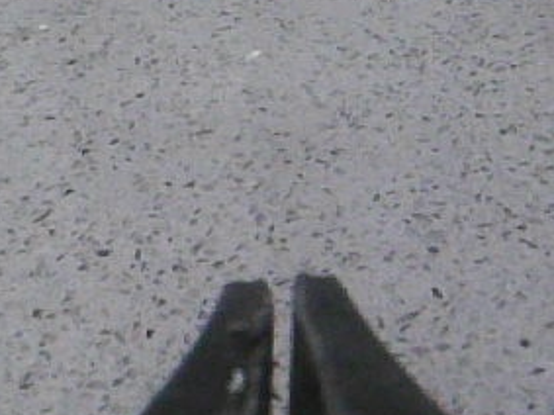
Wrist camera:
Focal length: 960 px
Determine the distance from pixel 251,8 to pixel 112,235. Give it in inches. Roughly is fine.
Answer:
4 inches
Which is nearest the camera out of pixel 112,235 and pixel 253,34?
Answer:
pixel 112,235
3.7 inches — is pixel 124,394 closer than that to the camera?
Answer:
no
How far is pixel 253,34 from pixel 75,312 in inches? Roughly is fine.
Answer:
4 inches
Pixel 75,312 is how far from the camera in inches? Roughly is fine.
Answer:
7 inches
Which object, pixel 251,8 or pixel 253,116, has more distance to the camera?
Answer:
pixel 251,8
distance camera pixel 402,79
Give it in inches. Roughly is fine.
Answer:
10 inches
